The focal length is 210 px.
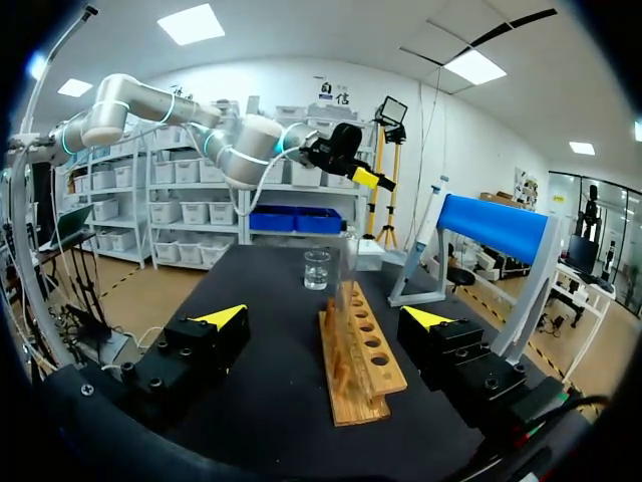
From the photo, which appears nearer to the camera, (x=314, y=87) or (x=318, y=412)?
(x=318, y=412)

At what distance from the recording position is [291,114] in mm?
1762

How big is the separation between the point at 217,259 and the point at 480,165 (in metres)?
3.863

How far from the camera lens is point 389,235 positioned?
2.133 meters

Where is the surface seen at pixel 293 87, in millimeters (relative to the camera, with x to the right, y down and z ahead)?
(-376, -1733, 2039)

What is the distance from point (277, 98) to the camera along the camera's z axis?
6.740ft

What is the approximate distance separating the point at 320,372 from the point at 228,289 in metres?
0.313

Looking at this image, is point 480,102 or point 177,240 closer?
point 177,240

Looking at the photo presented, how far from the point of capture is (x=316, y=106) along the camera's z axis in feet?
6.998

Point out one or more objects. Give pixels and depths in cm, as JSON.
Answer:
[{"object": "rack", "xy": [361, 356], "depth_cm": 21.0}]

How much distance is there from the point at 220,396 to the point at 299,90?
2.670m

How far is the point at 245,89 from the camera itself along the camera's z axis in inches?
77.43

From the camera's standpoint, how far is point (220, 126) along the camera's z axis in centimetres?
167.2

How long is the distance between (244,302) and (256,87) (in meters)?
2.536

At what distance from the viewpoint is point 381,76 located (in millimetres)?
2099

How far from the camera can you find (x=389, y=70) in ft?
6.728

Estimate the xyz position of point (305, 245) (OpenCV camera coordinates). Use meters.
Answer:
(-0.215, 0.111, 2.291)

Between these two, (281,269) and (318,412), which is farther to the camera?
(281,269)
